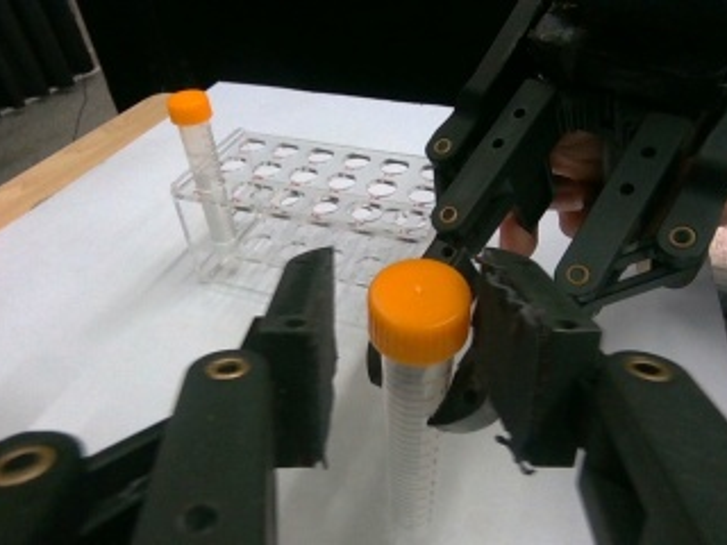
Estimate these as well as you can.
Tell me the distance from the viewpoint to the point at (226, 309). (Unit: inches) Answer: ~12.1 in
Quick check: how far is the point at (366, 105) from the orange cap at (421, 309) (inches)? Answer: ~18.2 in
the point at (103, 344) further from lens than the orange cap at (421, 309) Answer: Yes
depth check: the point at (80, 214) vs the point at (480, 214), which is farther Answer: The point at (80, 214)
please estimate depth for the point at (655, 369)
(Unit: inches) Answer: ~2.6 in
between the point at (366, 105) and the point at (7, 253) which is further from camera Answer: The point at (366, 105)
Based on this photo, what's the distance between the point at (80, 214) and the point at (655, 369) (inches)? Answer: ~16.7 in
